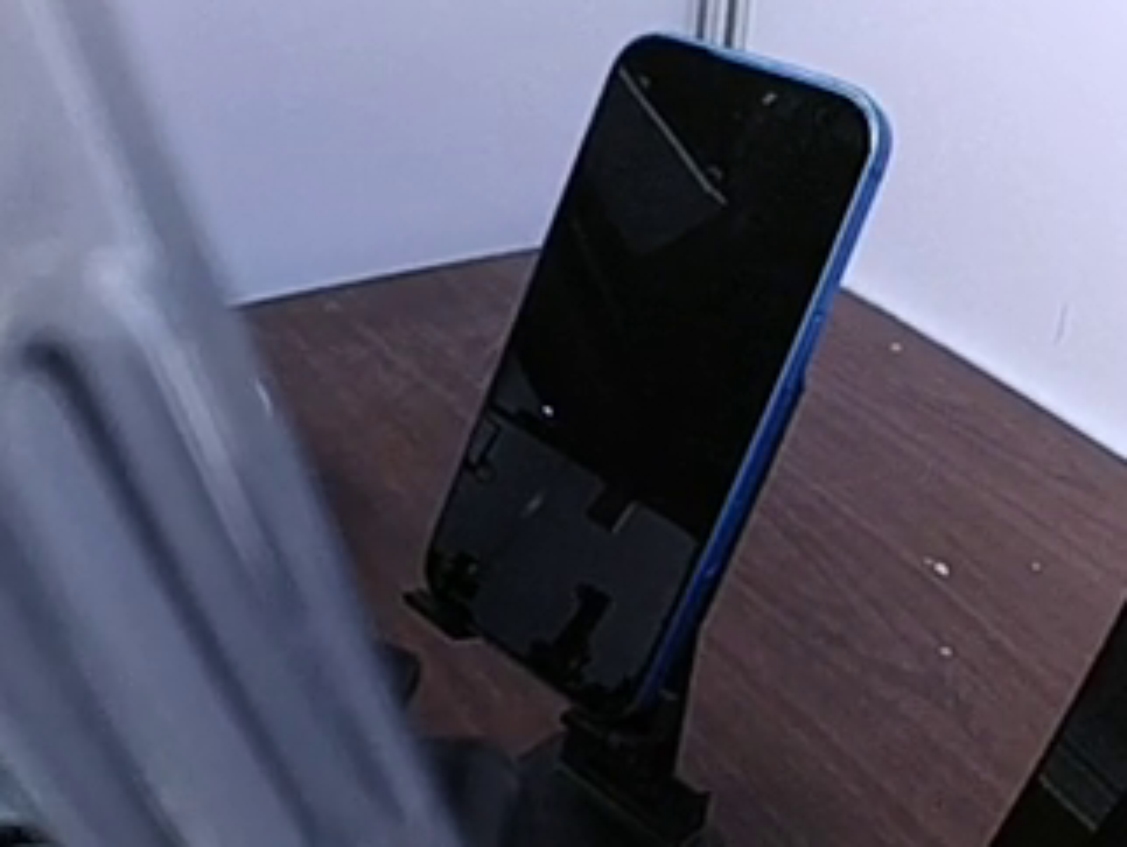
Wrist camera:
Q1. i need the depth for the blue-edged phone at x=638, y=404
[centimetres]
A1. 25.4 cm.

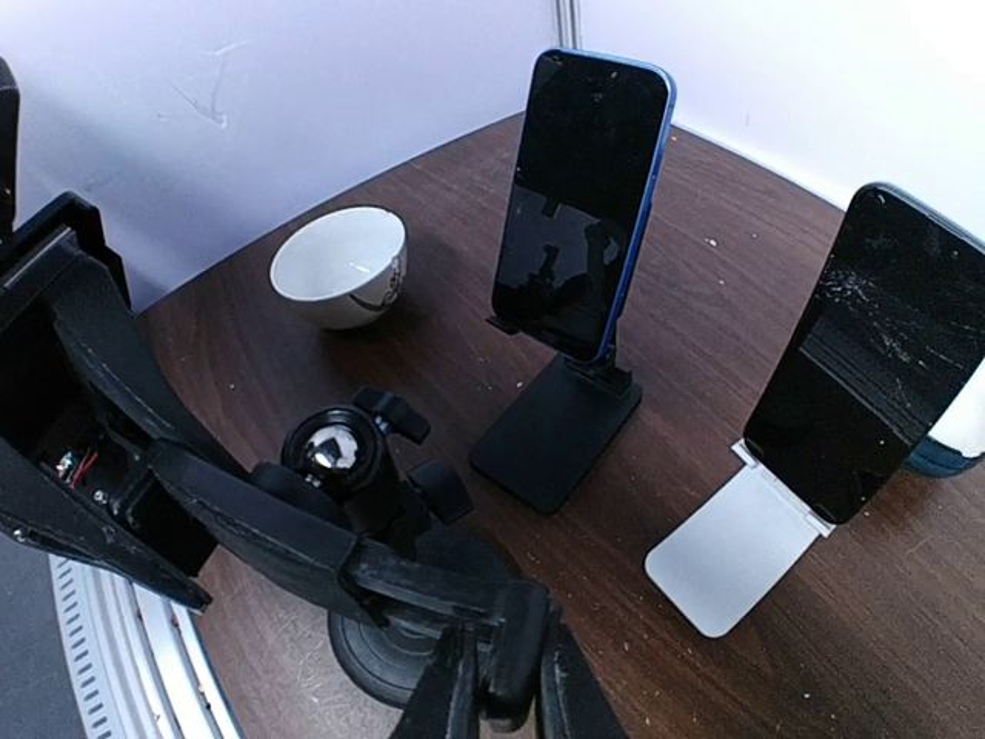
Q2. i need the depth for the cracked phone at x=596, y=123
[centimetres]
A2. 21.0 cm.

